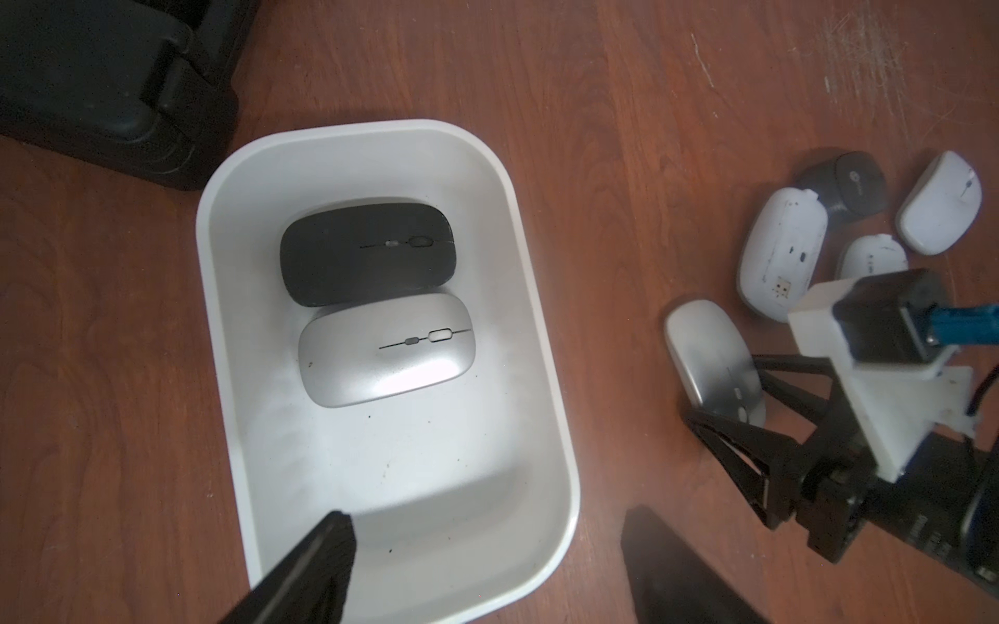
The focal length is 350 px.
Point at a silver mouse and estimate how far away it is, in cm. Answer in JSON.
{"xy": [386, 347], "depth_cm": 21.3}
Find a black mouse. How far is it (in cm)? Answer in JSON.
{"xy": [369, 252], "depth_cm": 22.2}
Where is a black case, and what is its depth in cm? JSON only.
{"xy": [116, 92], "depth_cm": 17.0}
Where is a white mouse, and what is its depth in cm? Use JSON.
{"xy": [875, 254], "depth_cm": 30.0}
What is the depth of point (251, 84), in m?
0.245
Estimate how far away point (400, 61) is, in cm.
26.9
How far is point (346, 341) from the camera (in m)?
0.212
